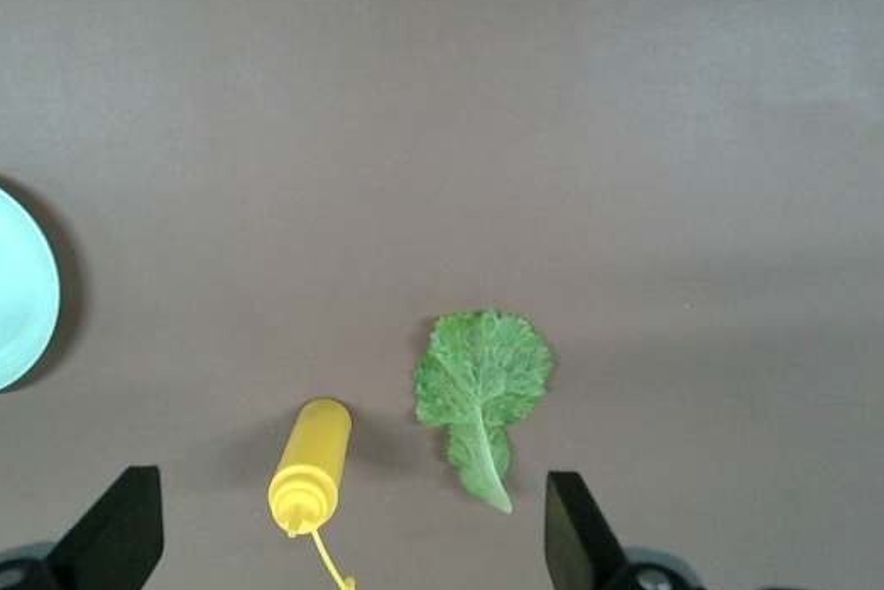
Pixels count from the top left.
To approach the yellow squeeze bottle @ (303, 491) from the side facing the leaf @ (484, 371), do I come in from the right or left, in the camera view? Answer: right
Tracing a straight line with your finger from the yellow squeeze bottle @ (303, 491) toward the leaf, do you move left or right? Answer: right
